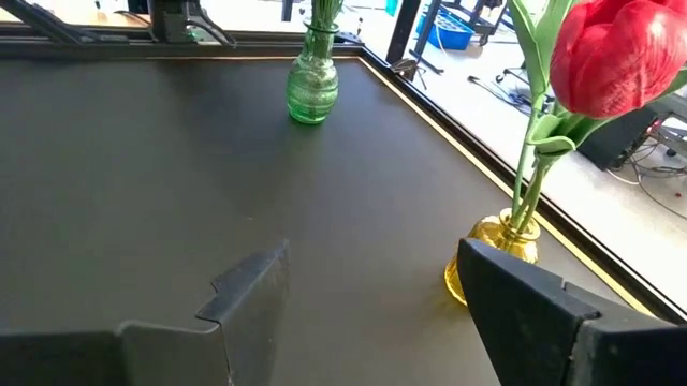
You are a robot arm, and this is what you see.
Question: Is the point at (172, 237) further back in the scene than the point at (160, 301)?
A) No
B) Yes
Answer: B

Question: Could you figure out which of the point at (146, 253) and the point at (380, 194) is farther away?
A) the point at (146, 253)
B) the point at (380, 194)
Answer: B

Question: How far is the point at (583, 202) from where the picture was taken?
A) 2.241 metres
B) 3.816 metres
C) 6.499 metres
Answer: A

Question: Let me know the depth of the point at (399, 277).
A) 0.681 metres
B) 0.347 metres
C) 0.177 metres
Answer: B

